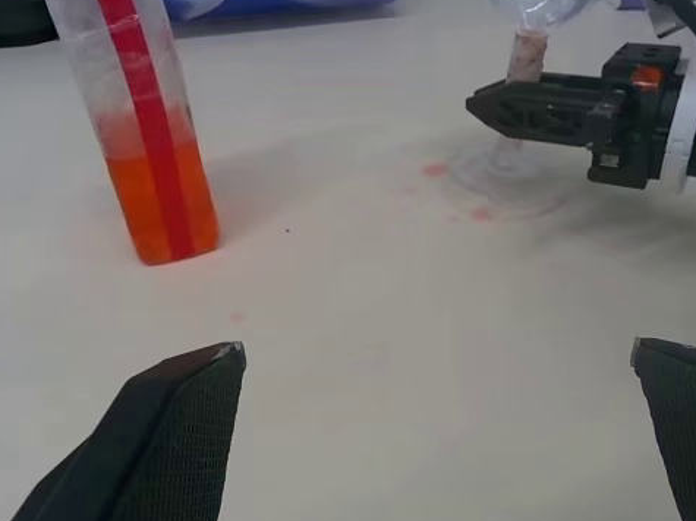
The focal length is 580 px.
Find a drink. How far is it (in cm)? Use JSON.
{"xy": [157, 205], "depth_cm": 26.1}
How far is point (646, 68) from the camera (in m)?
0.256
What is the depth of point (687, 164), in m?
0.249
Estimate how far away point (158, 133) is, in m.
0.240
